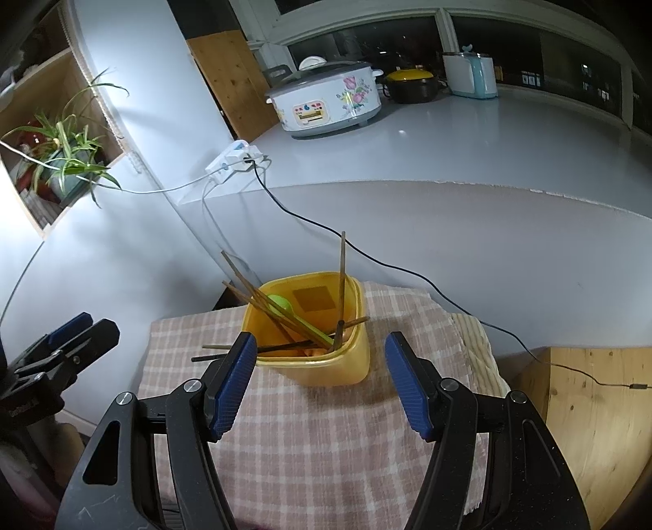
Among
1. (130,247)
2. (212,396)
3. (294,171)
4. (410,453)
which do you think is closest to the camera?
(212,396)

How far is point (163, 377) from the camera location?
0.438 m

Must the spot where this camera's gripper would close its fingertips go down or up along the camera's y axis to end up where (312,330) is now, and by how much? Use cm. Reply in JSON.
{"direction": "down", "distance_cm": 4.5}

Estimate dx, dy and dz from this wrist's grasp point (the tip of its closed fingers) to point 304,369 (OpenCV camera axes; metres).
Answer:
(-0.019, 0.065, 0.114)

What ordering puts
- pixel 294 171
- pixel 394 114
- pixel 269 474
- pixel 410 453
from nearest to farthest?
pixel 410 453
pixel 269 474
pixel 294 171
pixel 394 114

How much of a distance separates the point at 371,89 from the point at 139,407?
2.072 ft

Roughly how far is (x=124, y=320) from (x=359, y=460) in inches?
23.30

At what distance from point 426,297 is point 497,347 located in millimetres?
305

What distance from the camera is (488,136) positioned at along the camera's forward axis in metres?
0.334

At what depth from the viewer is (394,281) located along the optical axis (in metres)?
0.449

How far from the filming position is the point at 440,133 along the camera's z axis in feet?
1.258

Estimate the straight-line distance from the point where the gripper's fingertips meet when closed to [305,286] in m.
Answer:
0.197

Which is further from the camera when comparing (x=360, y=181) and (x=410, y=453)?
(x=360, y=181)

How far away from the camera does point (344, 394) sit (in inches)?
12.96

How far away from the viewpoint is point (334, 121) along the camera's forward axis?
0.473 metres

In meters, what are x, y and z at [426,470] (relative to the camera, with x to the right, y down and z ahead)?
(0.131, 0.249, 0.217)

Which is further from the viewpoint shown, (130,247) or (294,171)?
(130,247)

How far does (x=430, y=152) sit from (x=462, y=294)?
0.860 feet

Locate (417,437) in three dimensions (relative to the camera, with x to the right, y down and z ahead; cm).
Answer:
(12.3, 21.4, 25.1)

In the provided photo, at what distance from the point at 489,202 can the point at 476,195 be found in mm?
21

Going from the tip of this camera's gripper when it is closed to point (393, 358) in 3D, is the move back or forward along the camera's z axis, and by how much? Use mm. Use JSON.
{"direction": "back", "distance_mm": 31}

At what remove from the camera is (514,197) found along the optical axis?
0.245m

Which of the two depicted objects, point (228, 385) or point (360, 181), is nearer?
point (228, 385)

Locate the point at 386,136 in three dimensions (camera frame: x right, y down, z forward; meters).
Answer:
(0.127, -0.262, 0.428)

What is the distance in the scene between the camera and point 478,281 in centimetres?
37.9

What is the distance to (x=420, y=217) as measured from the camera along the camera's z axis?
13.36 inches

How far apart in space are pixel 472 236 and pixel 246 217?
42.9cm
